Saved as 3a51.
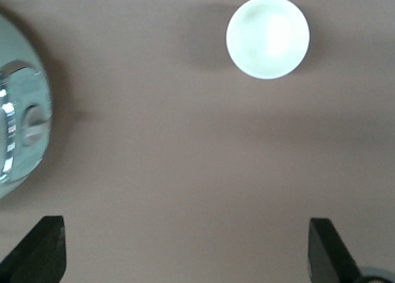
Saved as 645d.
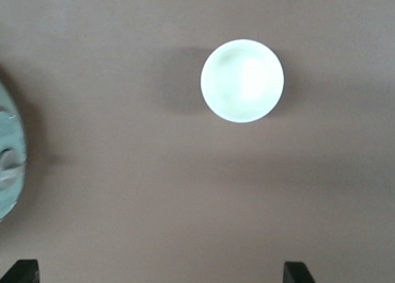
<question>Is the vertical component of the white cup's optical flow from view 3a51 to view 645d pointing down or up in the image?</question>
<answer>Down.</answer>
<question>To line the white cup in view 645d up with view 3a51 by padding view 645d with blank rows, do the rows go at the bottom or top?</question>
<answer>Bottom.</answer>
